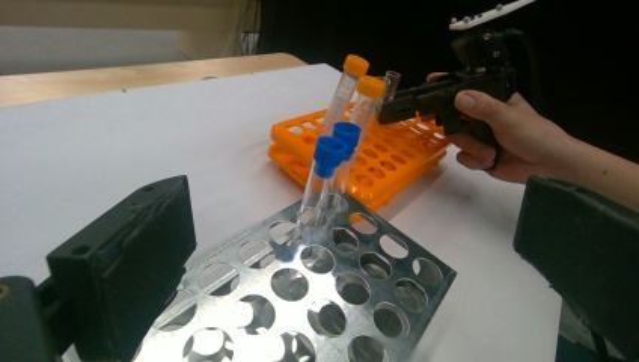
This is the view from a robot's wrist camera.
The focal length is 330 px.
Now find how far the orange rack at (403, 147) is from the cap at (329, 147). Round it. About 21 cm.
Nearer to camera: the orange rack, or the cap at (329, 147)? The cap.
